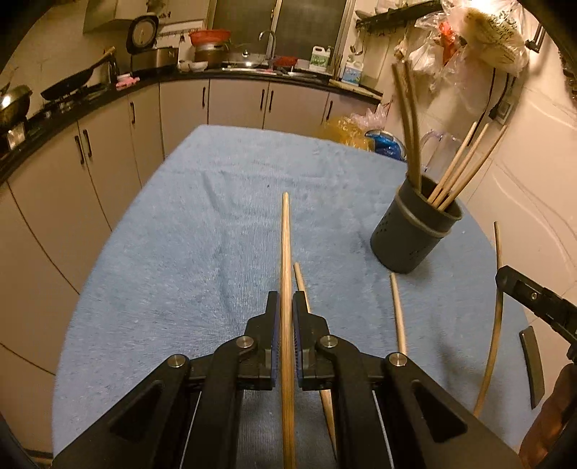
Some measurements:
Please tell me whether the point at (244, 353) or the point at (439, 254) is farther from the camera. The point at (439, 254)
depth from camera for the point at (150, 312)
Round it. 6 inches
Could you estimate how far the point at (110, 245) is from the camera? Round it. 8 inches
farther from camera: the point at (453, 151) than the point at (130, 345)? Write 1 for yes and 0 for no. 1
